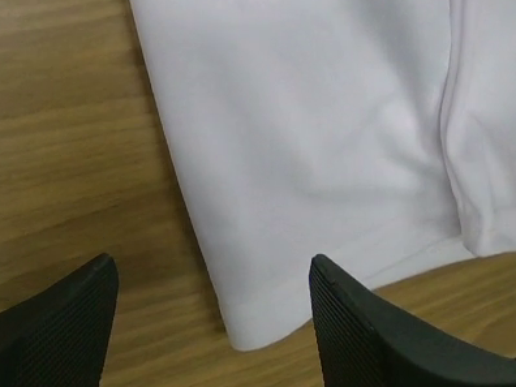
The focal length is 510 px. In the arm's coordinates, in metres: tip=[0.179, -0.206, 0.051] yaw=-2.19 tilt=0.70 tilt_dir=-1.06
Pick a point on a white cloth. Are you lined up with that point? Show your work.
White cloth: pixel (386, 63)
Where the gripper would land if it went straight down: (177, 229)
Gap right in the image ≈ 0.079 m
Gap up in the image ≈ 0.058 m
Image right, in the arm's axes = (cos(yaw), sin(yaw)) = (cos(-2.19), sin(-2.19)) = (-0.580, -0.814)
Image up, in the arm's axes = (-sin(yaw), cos(yaw)) = (0.814, -0.580)
Move = gap right × image right + gap up × image up = 0.079 × (-0.580, -0.814) + 0.058 × (0.814, -0.580) = (0.001, -0.098) m
New position = tip + move = (0.179, -0.206) + (0.001, -0.098) = (0.180, -0.304) m
Distance to move = √(0.001² + (-0.098)²) = 0.098 m
Lined up (within 0.02 m)? 0.098 ≥ 0.02, so no
